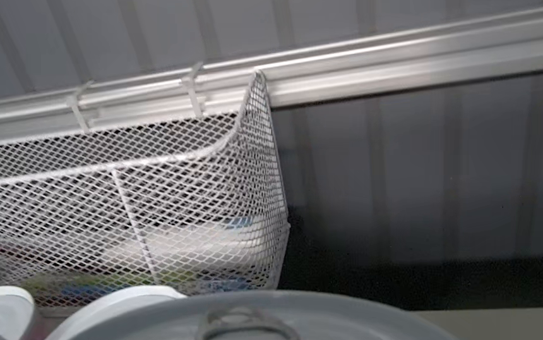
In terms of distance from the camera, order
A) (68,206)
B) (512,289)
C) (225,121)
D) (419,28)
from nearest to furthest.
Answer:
(68,206)
(419,28)
(225,121)
(512,289)

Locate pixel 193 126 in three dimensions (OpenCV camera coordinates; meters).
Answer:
(-0.060, -0.030, 0.325)

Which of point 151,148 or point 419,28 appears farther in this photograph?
point 151,148

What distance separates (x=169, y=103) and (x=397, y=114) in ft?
0.560

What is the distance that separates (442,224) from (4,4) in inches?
15.17

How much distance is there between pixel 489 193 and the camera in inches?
13.36

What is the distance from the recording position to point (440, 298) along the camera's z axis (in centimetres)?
39.0

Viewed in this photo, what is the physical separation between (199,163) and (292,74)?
0.108 metres

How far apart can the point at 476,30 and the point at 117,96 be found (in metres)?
0.251

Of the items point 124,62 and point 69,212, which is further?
point 124,62

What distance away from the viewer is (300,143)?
345mm

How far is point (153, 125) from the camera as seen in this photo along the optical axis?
33.6 cm

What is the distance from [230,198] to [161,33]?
15.0cm

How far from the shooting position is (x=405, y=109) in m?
0.319

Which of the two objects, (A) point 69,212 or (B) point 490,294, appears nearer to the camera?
(A) point 69,212

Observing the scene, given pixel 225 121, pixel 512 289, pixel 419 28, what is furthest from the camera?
pixel 512 289

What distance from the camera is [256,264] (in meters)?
0.264

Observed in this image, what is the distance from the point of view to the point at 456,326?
0.215 metres

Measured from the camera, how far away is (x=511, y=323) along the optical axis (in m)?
0.210

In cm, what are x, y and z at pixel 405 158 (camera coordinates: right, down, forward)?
(10.4, -0.8, 33.7)

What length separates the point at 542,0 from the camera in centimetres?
27.5

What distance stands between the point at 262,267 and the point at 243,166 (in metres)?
0.065

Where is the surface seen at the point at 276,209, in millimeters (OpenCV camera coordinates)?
(3, 27, 304)
